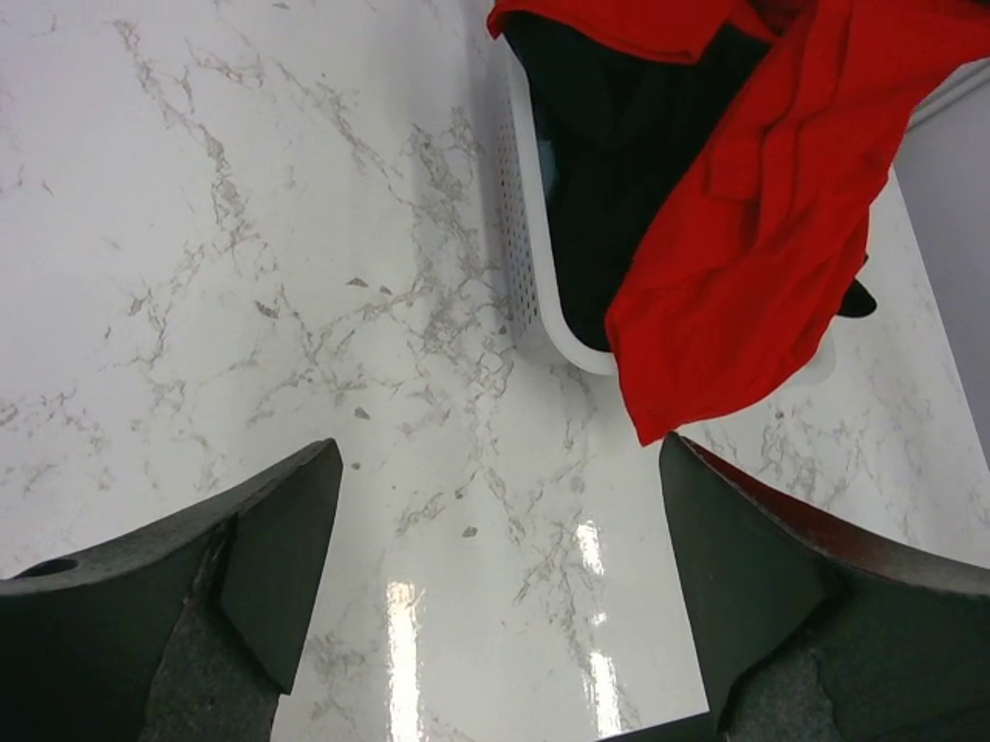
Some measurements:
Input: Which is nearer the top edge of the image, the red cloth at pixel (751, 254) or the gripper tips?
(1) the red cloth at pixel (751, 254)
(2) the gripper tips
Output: 1
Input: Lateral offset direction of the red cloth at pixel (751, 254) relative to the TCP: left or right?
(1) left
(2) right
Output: 2
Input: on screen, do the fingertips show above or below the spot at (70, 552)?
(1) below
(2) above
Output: 2
